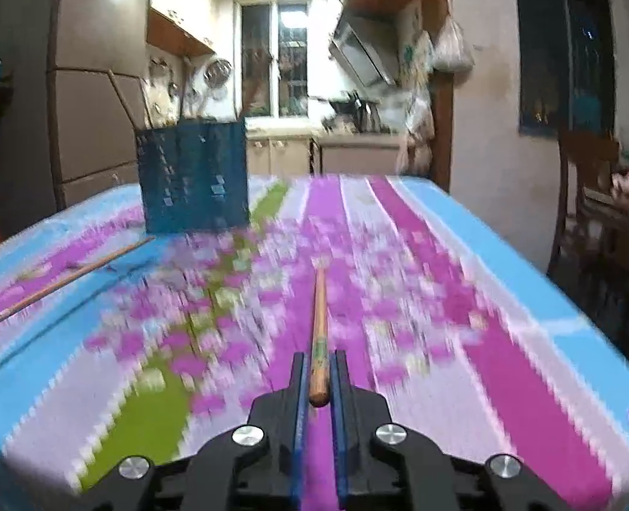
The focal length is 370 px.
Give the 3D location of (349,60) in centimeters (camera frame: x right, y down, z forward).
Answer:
(28.1, -160.4, 269.9)

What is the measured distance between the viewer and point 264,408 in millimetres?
93

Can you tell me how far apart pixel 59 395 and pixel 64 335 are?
7.5 centimetres

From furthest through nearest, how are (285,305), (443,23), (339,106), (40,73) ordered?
(339,106)
(443,23)
(40,73)
(285,305)

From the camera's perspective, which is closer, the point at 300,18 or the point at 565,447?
the point at 565,447

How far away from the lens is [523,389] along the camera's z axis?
0.581 feet

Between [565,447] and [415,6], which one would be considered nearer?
[565,447]

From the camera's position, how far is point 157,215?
44.6cm

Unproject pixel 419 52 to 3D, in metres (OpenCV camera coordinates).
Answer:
(0.503, -0.995, 1.540)

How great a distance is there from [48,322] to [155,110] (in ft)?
9.80

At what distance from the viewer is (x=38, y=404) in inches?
6.29

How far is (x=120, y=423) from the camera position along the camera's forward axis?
0.16m

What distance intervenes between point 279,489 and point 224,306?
223 millimetres

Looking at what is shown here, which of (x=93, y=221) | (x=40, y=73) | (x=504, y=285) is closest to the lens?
(x=504, y=285)

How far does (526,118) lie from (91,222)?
1.84 m

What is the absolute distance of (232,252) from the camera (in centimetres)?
38.8

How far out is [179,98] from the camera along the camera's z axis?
3199 millimetres

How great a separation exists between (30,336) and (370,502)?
0.29 meters

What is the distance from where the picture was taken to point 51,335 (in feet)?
0.75

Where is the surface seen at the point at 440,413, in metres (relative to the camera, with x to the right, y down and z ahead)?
(0.064, 0.080, 0.168)

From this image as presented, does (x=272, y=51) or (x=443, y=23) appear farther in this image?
(x=272, y=51)

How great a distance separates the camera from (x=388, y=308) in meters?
0.27

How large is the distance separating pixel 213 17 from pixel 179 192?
3.48m
